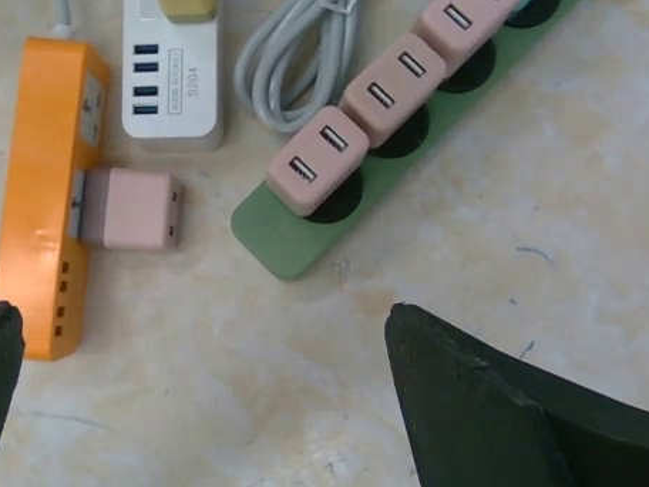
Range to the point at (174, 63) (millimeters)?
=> 299 mm.
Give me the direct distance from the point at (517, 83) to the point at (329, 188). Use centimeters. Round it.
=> 14 cm.
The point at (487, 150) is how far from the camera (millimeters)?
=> 338 mm.
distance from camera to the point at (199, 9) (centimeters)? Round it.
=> 28 cm.
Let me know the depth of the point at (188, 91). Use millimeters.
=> 299 mm.
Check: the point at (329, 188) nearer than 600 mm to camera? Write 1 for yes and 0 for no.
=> 1
